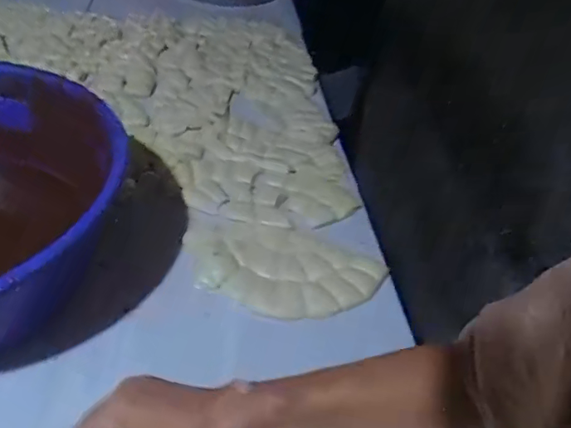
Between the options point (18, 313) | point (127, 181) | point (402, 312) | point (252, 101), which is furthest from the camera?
point (252, 101)

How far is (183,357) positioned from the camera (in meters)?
0.64

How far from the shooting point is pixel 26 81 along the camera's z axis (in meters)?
0.62

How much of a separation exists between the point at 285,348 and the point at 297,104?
493 millimetres

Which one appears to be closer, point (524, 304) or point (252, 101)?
point (524, 304)

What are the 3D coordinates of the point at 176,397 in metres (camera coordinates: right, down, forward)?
(-0.088, 0.149, 0.417)

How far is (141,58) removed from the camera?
99.5 centimetres

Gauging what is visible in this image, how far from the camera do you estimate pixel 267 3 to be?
1.40 m

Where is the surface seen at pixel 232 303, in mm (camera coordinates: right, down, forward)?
(-62, 106, 613)

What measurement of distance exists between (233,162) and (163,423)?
45.2 cm

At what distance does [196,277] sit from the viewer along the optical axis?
609 millimetres

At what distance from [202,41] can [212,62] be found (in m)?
0.11

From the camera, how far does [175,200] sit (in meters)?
0.70

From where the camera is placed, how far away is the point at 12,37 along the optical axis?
98.7 centimetres

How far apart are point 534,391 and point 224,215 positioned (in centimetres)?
43.0

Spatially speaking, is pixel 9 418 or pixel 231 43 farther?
pixel 231 43

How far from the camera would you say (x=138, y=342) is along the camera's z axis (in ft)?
2.07

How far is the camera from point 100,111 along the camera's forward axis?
61.1 cm

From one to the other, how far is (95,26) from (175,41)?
167 millimetres

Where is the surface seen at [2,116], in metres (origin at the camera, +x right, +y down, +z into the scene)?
(-0.360, -0.124, 0.644)

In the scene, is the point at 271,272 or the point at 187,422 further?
the point at 271,272

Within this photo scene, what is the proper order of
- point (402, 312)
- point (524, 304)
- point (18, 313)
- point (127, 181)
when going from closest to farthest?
point (524, 304)
point (18, 313)
point (402, 312)
point (127, 181)

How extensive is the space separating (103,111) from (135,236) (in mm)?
156
